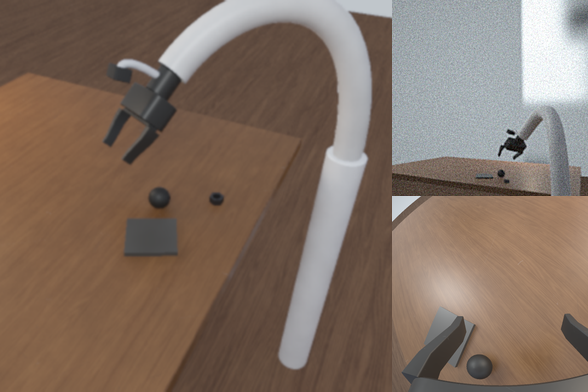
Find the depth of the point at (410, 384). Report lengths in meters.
1.033

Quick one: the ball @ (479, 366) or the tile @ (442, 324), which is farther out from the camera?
tile

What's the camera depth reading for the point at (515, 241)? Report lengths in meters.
0.291

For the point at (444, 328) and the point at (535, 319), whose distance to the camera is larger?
point at (444, 328)

